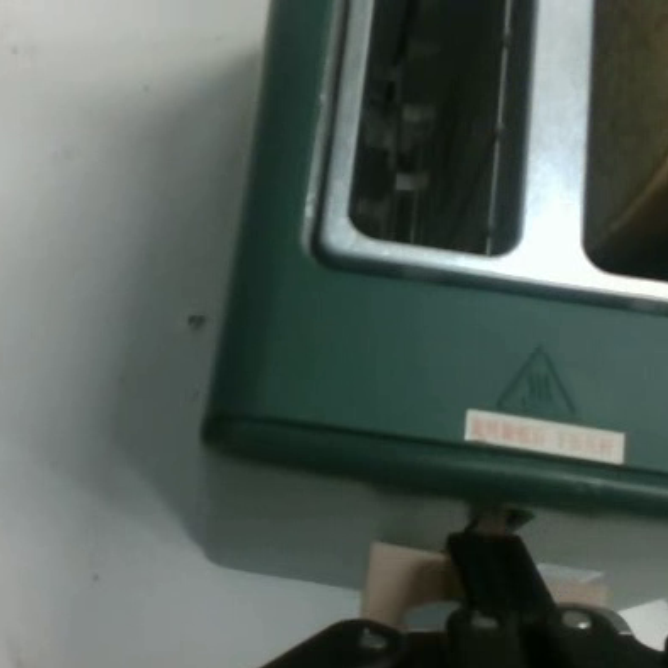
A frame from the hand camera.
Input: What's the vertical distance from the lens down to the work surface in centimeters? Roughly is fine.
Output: 35
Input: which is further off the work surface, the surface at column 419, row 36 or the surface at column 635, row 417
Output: surface at column 635, row 417
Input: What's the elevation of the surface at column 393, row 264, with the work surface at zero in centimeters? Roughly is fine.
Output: 17
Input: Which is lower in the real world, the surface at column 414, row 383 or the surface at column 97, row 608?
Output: surface at column 97, row 608
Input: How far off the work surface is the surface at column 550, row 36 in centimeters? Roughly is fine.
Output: 16
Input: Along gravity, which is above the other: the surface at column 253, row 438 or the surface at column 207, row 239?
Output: surface at column 253, row 438
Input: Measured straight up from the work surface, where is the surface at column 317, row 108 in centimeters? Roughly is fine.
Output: 16
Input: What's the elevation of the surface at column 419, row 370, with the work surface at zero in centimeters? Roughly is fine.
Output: 17
